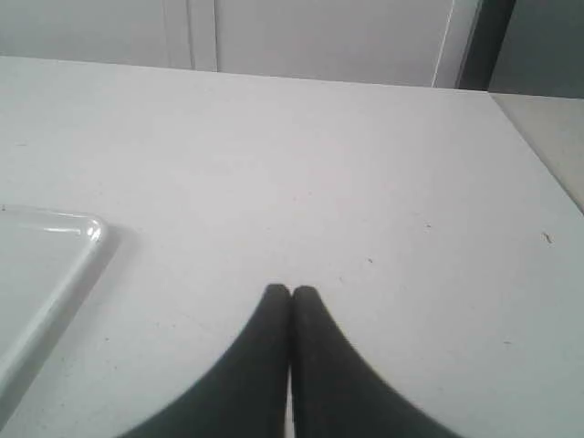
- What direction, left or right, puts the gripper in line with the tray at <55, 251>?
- Left.
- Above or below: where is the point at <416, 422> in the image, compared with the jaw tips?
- Below.
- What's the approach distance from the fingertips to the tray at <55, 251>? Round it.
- About 23 cm.
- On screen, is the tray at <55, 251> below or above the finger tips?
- Above.
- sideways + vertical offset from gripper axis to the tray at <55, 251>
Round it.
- 19 cm to the left, 9 cm down.
